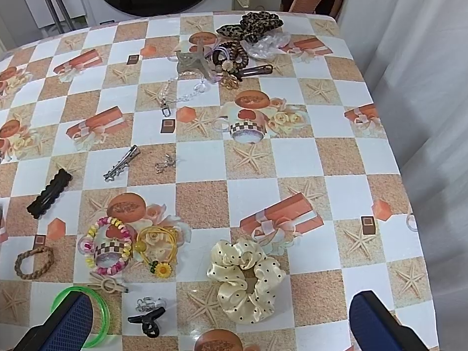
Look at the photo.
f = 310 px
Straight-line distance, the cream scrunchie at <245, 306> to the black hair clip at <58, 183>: 30.1 cm.
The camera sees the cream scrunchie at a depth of 31.8 cm.
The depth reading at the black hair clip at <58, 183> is 38.9 cm.
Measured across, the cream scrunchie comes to 7.0 cm.
